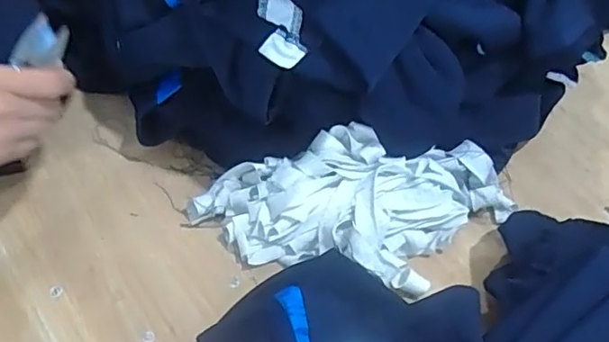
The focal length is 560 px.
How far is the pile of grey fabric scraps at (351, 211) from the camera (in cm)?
52.6
